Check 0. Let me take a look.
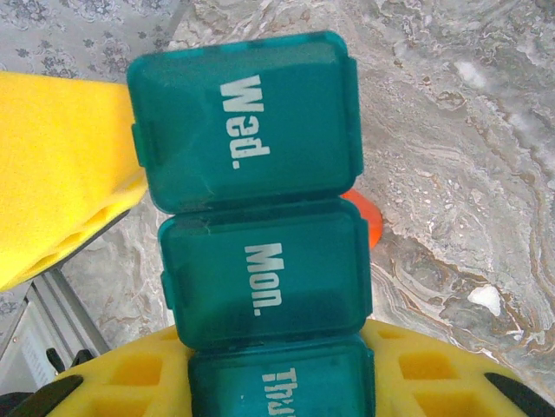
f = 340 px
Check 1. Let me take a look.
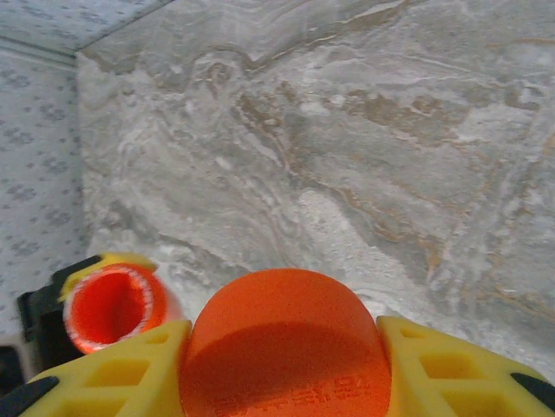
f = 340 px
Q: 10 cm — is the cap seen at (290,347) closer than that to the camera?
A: yes
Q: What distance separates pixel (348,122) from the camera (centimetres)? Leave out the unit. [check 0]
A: 6.0
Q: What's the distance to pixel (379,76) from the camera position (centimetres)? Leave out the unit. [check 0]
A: 32.2
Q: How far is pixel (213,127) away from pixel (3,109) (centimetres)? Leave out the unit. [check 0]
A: 4.4
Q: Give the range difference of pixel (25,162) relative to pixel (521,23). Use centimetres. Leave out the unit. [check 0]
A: -19.9
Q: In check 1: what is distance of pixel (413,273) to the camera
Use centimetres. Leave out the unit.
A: 33.3
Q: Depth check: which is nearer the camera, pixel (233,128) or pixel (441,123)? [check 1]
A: pixel (441,123)
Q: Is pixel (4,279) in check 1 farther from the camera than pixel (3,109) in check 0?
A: yes
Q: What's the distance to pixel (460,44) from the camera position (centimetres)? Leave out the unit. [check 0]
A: 28.7
